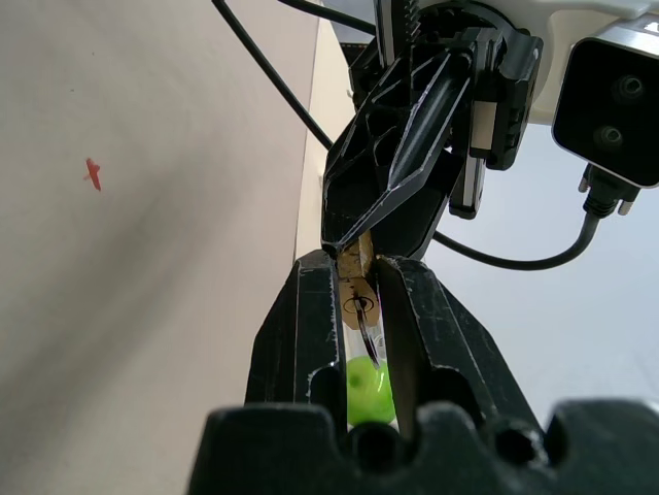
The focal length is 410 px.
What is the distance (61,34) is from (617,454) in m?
0.221

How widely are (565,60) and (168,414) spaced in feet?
0.754

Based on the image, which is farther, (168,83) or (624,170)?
(168,83)

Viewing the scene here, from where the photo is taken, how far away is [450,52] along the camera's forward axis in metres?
0.128

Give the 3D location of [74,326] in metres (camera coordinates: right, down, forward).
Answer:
(-0.099, 0.031, 0.159)

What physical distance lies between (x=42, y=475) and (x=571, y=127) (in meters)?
0.222

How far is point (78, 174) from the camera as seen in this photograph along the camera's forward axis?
0.167 m

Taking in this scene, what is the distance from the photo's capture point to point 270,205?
350mm

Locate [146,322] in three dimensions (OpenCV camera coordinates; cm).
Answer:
(-8.5, 3.6, 19.4)

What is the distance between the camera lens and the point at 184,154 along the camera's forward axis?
0.241 m

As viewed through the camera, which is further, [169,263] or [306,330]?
[169,263]

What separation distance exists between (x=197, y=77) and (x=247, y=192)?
8.7cm

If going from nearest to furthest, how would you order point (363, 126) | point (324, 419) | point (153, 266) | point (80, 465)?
point (324, 419) → point (363, 126) → point (80, 465) → point (153, 266)

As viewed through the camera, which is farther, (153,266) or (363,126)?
(153,266)

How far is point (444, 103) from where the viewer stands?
0.121 m

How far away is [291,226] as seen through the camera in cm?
39.2

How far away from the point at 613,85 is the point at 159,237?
0.201 metres

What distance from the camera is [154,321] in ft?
0.655

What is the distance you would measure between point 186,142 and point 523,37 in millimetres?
186

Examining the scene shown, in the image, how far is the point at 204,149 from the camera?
26.2cm

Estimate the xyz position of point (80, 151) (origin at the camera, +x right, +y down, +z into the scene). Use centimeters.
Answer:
(-10.3, -4.0, 16.9)

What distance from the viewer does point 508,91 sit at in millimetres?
131

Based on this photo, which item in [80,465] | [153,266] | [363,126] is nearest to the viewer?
[363,126]
